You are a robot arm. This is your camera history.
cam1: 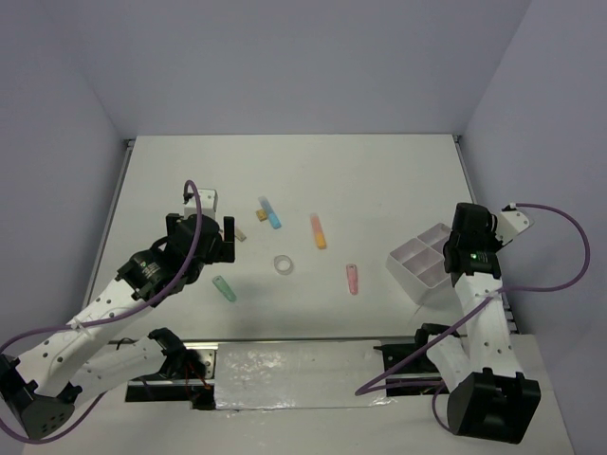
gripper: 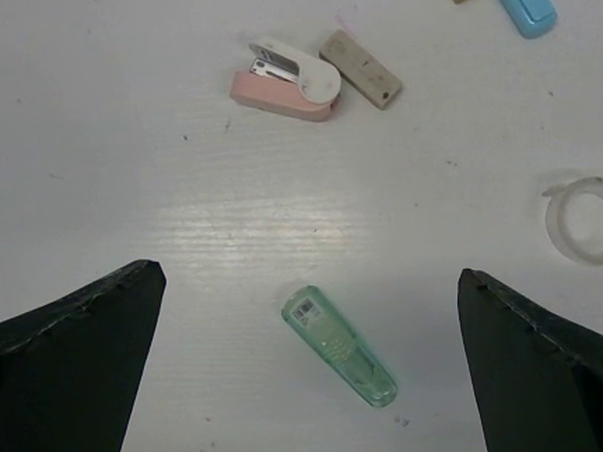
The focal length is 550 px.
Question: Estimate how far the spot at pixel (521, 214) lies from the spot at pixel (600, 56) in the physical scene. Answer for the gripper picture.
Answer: ~0.114 m

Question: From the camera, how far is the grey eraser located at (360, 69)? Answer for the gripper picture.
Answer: ~0.337 m

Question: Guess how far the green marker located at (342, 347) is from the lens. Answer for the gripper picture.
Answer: ~0.324 m

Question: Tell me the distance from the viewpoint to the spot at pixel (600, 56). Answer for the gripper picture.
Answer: ~0.334 m

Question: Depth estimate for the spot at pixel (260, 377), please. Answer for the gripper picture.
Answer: ~0.339 m

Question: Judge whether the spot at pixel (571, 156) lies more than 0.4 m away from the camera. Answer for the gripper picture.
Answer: Nope

